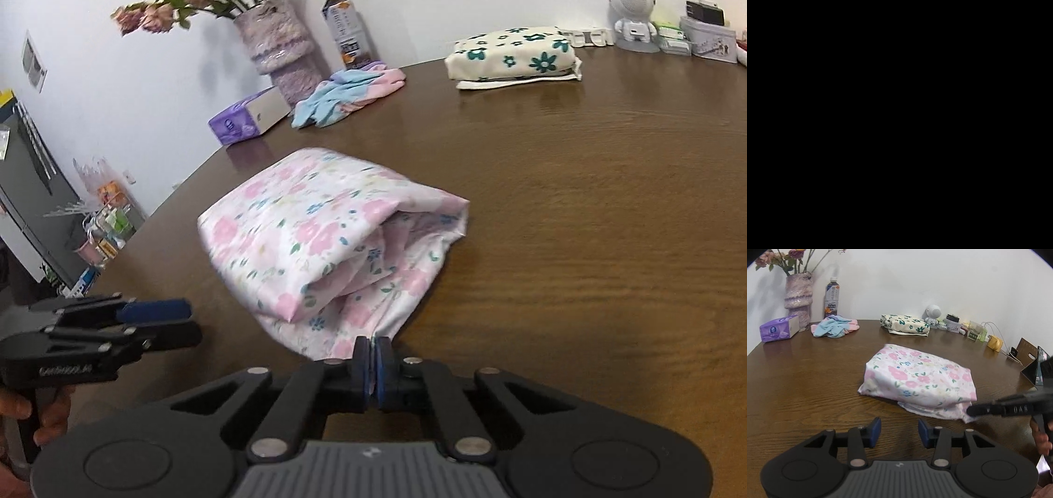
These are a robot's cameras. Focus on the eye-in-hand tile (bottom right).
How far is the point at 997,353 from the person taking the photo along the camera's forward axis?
66.5 centimetres

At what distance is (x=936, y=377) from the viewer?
0.644 ft

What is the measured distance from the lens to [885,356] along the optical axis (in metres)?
0.208

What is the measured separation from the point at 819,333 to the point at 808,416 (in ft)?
1.056

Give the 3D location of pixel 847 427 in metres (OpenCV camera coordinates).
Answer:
(-0.068, 0.052, 0.171)

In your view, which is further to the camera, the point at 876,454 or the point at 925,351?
the point at 925,351

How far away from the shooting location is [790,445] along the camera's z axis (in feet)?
0.417

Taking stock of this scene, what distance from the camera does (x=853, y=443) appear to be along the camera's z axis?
76 millimetres

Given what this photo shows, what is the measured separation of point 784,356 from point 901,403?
32.3cm

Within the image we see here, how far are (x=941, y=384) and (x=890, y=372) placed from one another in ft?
0.232

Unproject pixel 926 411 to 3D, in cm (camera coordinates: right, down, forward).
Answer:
(4.0, 3.6, 21.0)

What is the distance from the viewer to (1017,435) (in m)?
0.203

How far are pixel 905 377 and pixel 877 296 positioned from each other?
0.607m

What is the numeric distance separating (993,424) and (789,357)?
0.477m

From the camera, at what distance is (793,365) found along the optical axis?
24.9 cm

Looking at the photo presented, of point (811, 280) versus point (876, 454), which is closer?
point (876, 454)

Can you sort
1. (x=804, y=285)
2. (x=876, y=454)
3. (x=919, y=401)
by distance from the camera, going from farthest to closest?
(x=804, y=285)
(x=919, y=401)
(x=876, y=454)

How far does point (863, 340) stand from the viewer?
408mm

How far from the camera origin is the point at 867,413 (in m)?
0.197

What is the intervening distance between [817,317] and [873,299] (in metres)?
0.287

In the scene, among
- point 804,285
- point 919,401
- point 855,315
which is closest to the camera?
point 919,401

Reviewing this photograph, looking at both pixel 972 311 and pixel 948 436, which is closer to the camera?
pixel 948 436

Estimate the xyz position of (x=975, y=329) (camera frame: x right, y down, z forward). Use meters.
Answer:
(0.453, -0.347, 0.711)
